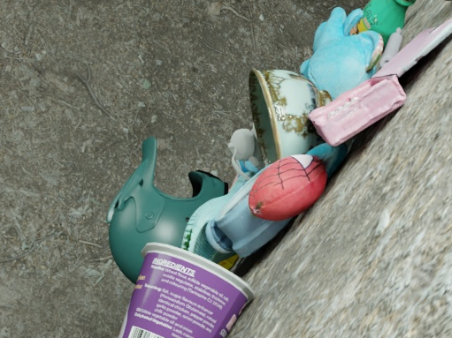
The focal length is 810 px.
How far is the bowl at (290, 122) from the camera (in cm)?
106.3
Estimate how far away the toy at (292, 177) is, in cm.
88.3
